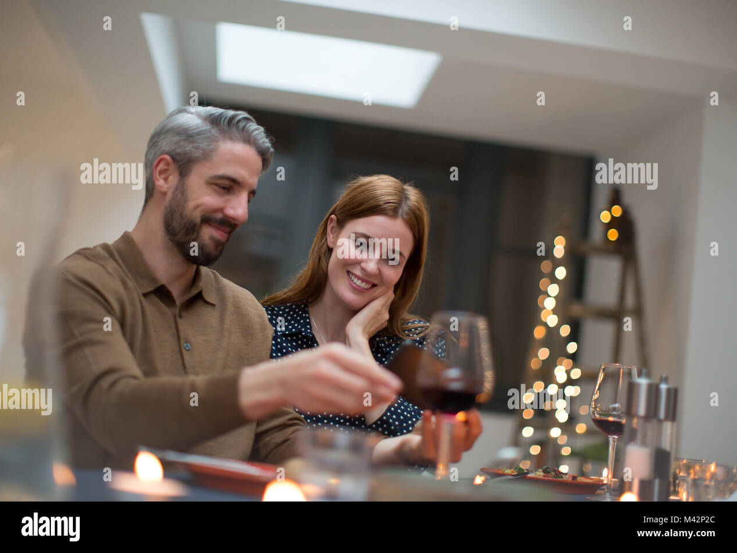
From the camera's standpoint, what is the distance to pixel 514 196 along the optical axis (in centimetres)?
515

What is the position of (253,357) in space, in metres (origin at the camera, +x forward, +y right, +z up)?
(1.47, -0.25, -0.18)

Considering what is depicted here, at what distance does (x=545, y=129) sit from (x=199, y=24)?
237cm

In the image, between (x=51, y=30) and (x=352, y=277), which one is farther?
(x=51, y=30)

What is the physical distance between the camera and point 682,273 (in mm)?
3632

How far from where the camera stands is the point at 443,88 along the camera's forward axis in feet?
13.5

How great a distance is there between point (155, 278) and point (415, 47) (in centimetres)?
220

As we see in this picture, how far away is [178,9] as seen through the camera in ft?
9.44

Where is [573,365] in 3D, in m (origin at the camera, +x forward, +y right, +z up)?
(4.14, 1.26, -0.55)

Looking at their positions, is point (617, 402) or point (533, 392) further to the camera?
point (533, 392)

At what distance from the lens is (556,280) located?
431 cm

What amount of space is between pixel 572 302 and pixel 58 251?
12.5 feet

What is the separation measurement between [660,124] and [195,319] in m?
3.71

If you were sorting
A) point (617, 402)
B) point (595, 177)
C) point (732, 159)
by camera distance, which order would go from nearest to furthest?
1. point (617, 402)
2. point (732, 159)
3. point (595, 177)

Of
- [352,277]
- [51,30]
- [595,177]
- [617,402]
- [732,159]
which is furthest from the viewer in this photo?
[595,177]

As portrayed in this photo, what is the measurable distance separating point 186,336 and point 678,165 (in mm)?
3408

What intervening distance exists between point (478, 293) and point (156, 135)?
12.4ft

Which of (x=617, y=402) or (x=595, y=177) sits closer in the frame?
(x=617, y=402)

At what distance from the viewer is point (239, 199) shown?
1331 millimetres

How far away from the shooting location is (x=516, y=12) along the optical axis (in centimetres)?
299

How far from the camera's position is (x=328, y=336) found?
1.85m

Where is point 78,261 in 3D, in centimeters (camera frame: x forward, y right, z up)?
(119, -51, 3)

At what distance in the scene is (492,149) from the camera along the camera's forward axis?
505 centimetres
